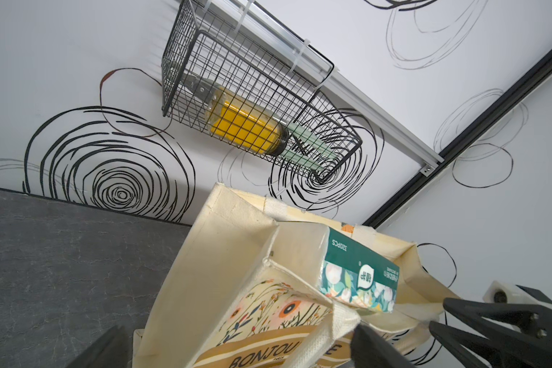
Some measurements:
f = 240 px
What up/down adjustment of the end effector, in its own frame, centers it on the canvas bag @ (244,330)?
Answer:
down by 139 millimetres
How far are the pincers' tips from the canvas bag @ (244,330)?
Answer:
172 millimetres
